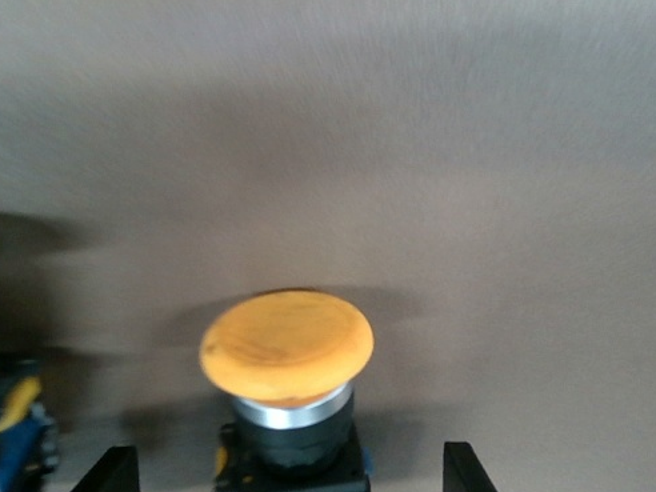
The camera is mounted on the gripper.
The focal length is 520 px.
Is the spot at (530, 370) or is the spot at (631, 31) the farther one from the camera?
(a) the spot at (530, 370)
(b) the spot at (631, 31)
a
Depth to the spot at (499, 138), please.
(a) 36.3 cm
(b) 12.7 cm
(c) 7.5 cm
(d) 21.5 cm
b
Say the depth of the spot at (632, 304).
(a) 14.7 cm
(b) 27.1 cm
a
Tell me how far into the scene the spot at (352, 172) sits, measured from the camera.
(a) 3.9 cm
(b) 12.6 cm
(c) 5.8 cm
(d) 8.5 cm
b
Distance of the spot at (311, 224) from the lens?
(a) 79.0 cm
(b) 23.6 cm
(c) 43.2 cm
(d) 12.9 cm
d
